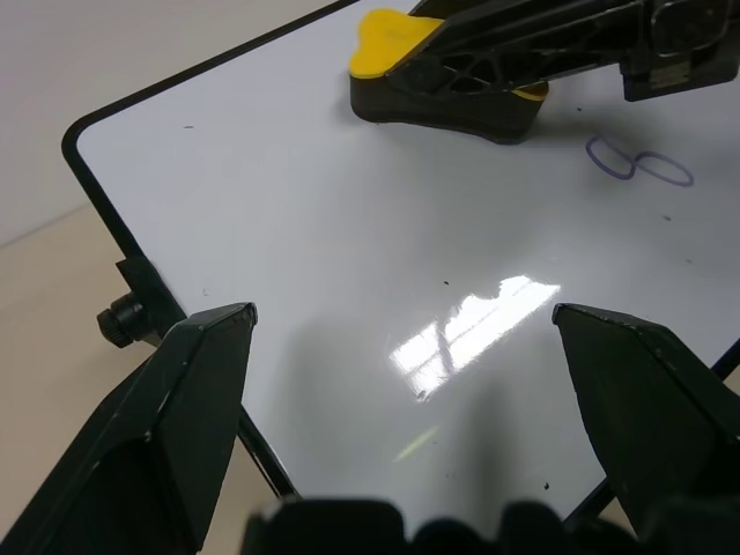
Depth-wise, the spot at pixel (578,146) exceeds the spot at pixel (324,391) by 4.2 centimetres.
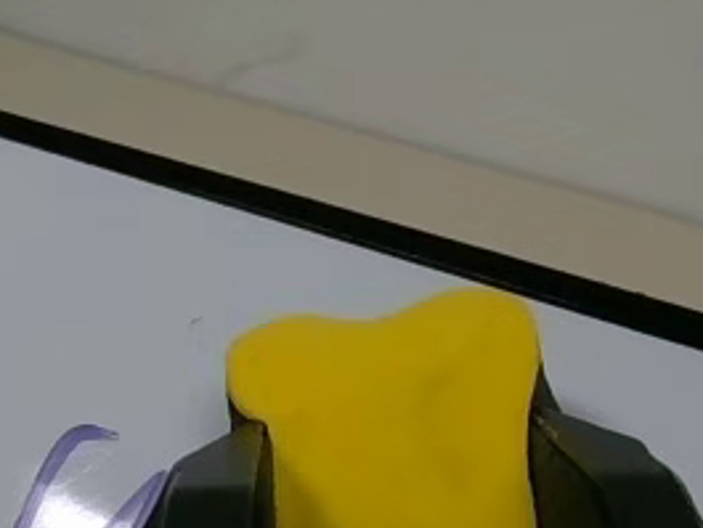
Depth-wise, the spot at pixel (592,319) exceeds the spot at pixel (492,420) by 3.1 centimetres.
